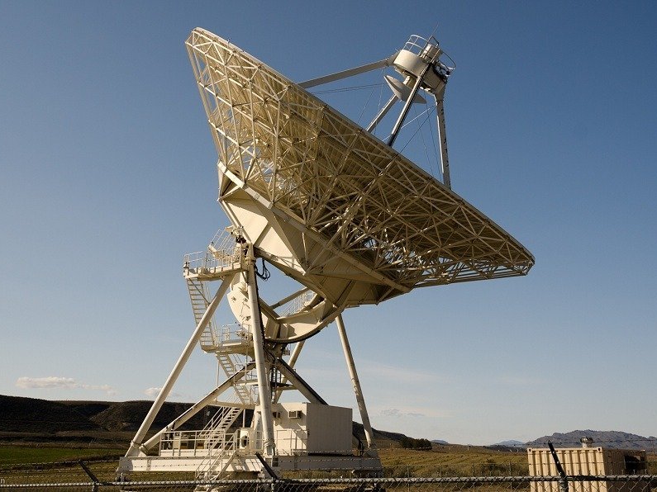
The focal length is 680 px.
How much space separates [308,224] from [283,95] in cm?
544

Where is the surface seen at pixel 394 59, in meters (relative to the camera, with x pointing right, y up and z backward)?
(2.69, 7.63, -27.87)

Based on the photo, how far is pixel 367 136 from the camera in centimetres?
2307

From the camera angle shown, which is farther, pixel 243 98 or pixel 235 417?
pixel 235 417

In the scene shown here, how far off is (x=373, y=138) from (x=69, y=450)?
175ft

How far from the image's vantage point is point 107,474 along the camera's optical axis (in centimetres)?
3704

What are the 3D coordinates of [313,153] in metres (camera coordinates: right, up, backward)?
(-0.53, 3.29, -24.32)

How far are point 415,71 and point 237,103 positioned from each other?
745 centimetres

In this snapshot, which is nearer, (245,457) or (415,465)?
(245,457)

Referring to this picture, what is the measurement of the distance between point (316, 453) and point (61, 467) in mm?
22801

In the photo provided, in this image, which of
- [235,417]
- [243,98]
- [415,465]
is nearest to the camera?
[243,98]

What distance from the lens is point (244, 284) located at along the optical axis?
30155mm

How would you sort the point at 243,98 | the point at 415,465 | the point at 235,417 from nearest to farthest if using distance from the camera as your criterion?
the point at 243,98 → the point at 235,417 → the point at 415,465

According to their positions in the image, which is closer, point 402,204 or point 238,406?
point 402,204

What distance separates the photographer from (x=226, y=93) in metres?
25.5

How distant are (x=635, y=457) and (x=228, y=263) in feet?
56.8

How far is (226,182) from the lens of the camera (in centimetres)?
2900

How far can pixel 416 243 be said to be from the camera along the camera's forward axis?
27937 millimetres

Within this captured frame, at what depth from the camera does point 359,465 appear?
29.1 meters

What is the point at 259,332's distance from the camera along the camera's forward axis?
27379 millimetres

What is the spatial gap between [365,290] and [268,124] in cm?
946

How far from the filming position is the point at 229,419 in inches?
1188

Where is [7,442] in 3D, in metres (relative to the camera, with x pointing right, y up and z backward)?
(-34.79, -21.33, -73.07)
